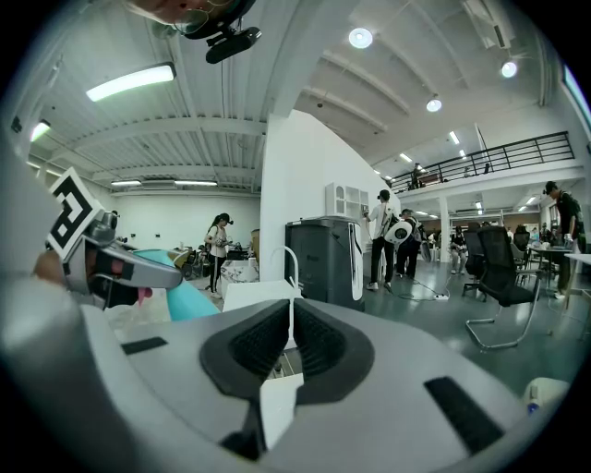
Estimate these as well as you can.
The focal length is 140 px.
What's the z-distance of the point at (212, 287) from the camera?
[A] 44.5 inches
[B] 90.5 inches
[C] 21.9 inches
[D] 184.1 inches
B

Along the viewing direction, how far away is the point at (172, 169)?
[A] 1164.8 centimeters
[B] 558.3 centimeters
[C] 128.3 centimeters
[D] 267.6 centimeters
D

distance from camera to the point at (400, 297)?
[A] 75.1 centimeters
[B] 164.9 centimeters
B

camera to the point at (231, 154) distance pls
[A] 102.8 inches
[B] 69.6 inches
A

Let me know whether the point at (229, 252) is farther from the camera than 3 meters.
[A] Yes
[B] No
B

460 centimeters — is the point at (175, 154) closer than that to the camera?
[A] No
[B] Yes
B

